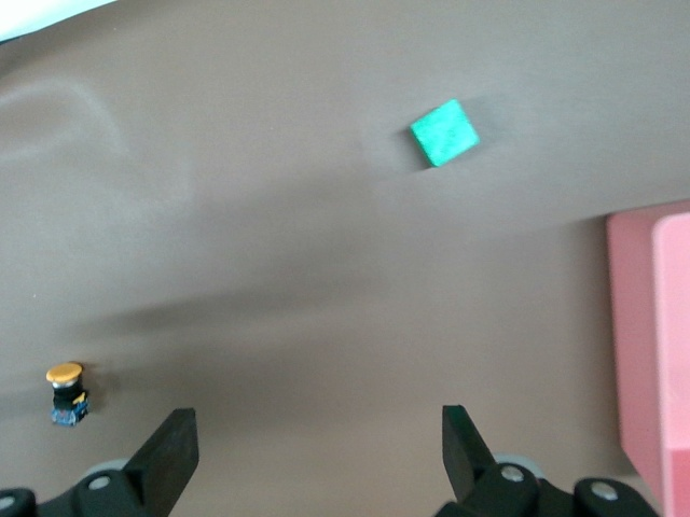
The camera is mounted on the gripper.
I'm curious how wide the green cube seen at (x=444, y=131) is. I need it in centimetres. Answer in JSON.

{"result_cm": 5.1}

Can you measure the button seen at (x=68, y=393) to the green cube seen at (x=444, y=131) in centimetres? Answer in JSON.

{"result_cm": 56.6}

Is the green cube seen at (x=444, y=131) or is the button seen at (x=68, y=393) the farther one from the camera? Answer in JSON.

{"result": "button"}

